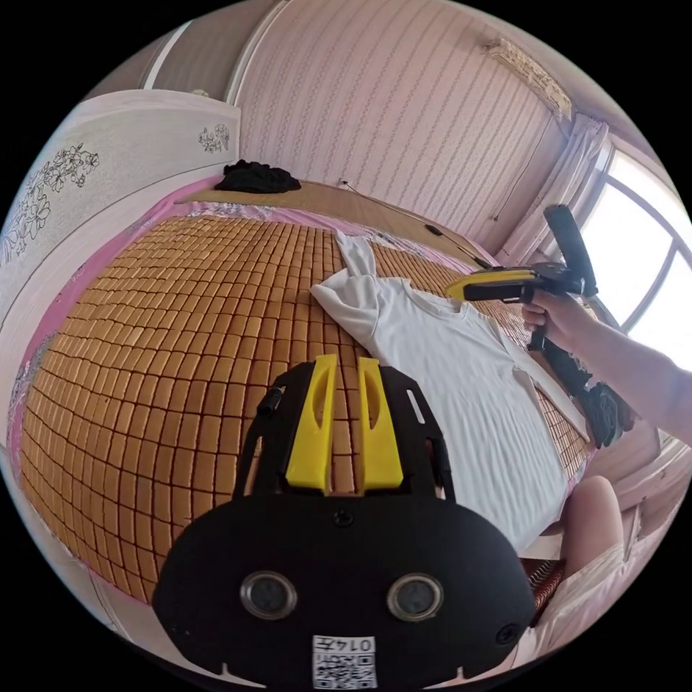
Is the spot at (380, 178) less than 3000 mm away from where the picture was taken?
A) Yes
B) No

A)

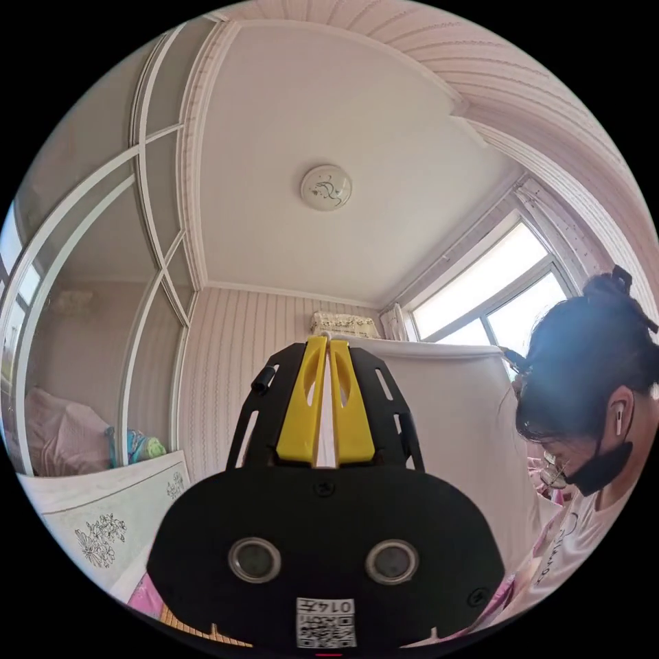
Is the spot at (243, 279) less than 1000 mm away from where the picture was taken?
A) No
B) Yes

A)

